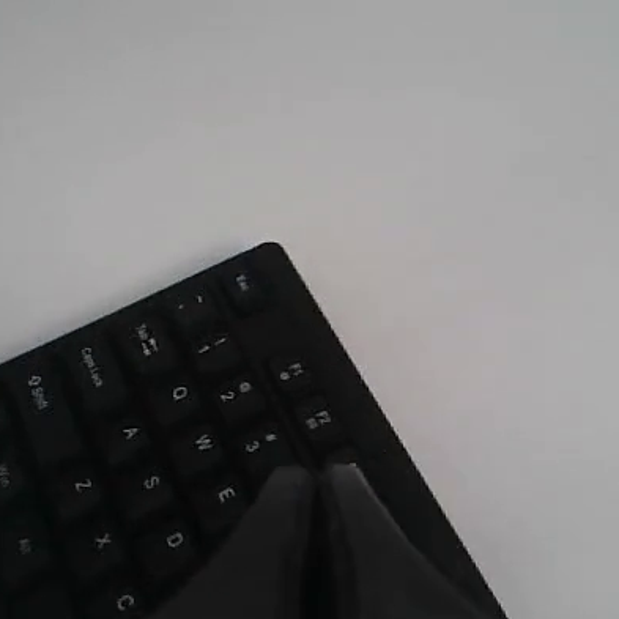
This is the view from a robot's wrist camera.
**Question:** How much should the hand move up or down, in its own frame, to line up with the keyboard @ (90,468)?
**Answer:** down: 49 millimeters

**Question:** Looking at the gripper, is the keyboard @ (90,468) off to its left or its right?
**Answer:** left

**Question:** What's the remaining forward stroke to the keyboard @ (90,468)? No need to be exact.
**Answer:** 118 millimeters

